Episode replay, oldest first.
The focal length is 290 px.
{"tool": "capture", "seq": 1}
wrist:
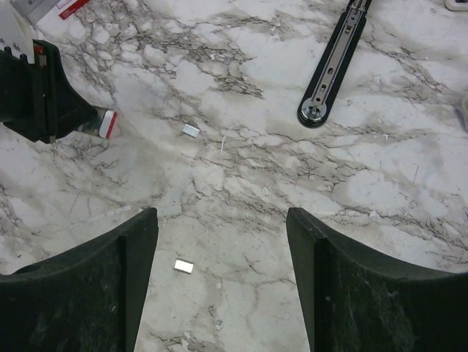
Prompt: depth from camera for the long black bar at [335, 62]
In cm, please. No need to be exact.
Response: 33 centimeters.

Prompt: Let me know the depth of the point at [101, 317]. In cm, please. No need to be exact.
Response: 8 centimeters.

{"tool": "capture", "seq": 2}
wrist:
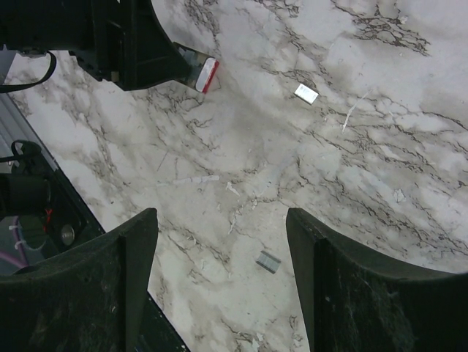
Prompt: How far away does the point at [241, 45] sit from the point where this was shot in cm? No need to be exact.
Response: 31 centimeters.

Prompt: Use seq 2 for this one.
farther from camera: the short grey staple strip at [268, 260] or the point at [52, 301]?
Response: The short grey staple strip at [268, 260].

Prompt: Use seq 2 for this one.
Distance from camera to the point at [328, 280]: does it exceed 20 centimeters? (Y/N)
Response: N.

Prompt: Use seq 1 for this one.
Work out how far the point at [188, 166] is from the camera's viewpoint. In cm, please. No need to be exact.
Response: 36 centimeters.

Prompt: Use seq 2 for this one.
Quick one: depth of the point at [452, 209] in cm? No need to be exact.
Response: 22 centimeters.

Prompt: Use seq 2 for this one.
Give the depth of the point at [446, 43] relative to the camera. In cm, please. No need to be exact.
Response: 23 centimeters.

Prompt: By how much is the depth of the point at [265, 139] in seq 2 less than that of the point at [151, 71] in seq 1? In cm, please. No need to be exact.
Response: 10 centimeters.

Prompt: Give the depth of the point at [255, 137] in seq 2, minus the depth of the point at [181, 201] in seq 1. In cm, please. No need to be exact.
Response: -6 centimeters.

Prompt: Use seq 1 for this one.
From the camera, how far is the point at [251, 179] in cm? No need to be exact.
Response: 35 centimeters.

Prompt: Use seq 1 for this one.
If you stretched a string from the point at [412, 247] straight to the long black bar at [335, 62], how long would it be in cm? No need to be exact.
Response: 22 centimeters.

